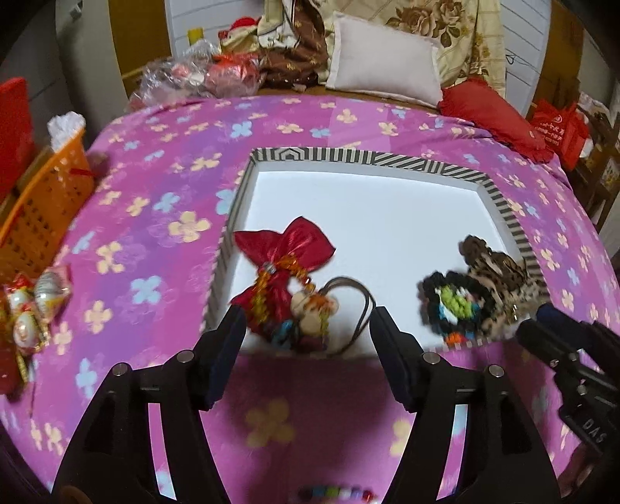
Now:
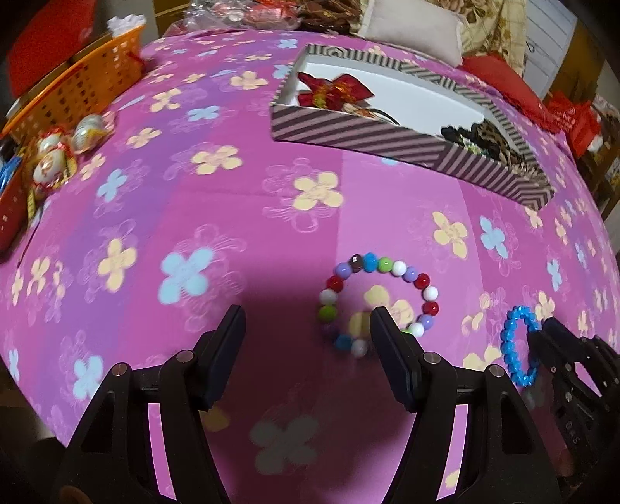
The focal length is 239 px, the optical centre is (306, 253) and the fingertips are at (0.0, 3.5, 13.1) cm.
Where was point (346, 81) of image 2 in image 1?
[300, 237]
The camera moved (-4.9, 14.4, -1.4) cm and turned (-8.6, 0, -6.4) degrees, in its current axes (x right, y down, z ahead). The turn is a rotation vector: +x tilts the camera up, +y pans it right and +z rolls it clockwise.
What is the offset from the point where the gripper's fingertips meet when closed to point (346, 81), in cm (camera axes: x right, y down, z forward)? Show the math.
Match in image 1: (300, 237)
Lens distortion: too large to triangulate
Depth ~ 20.8 cm
Right of the camera ~ 4.3 cm
Down from the camera ~ -18.6 cm
Offset = (right, down, depth) - fingertips = (4.3, -18.6, 20.8) - (0.0, 3.5, 13.1) = (4.3, -22.1, 7.7) cm
Would the fingertips close on that exact spot? no
